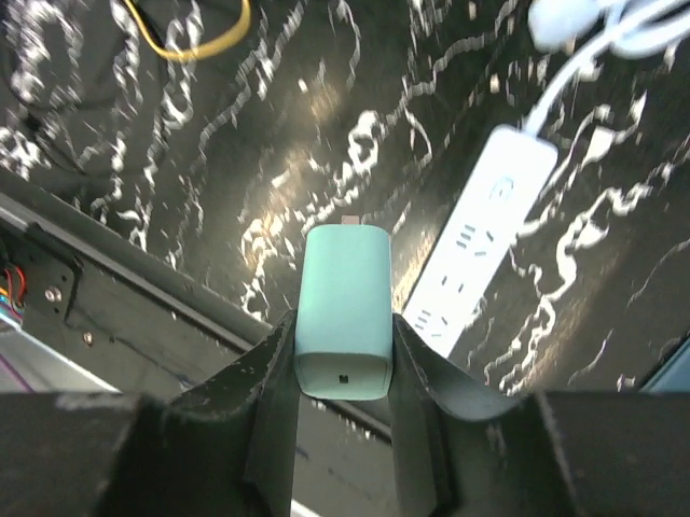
Operator: Tell me how far into the scene pixel column 493, row 362 sits, measured from the camera. I need it in centimetres. Leave out the unit.
Robot: 33.9
Operator: Is it the case that pixel column 179, row 262 is closer to the camera than pixel column 470, row 171? Answer yes or no.
Robot: no
Operator: Work out how far pixel column 57, row 238 is from the camera's viewpoint. I need it in centimetres. Leave out the unit.
Robot: 40.9
Operator: Check which of pixel column 383, row 107 and pixel column 309, row 350 is farther from the camera.
Robot: pixel column 383, row 107
